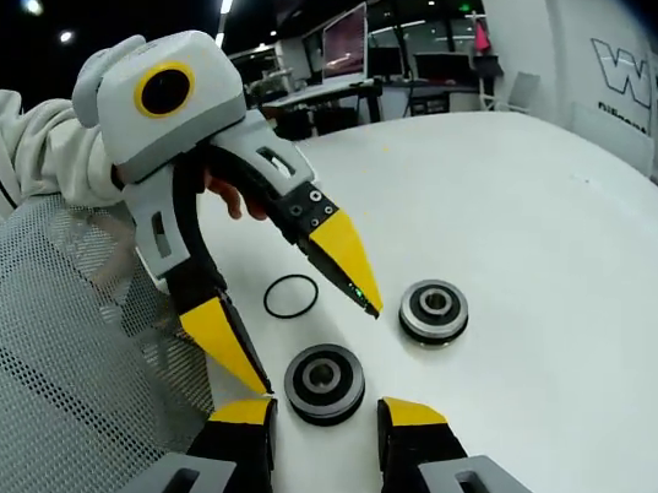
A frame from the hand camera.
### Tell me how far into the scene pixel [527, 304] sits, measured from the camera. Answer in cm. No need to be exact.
I'd estimate 14 cm.

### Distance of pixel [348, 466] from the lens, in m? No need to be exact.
0.09 m or so.

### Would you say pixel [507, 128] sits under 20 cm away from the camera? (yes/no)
no

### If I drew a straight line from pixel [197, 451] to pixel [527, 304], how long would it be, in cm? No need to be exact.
I get 21 cm.

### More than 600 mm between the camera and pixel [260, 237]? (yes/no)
no

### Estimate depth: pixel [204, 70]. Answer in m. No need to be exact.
Close to 0.09 m.

